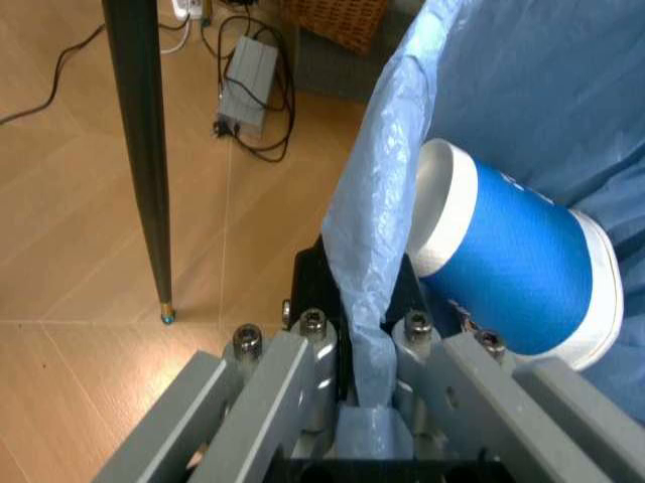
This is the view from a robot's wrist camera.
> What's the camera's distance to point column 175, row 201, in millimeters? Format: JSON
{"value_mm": 877}
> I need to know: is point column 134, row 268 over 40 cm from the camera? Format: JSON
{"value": true}
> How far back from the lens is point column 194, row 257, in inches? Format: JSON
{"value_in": 33.5}
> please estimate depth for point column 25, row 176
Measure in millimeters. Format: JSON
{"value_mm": 811}
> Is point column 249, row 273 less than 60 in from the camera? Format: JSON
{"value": true}
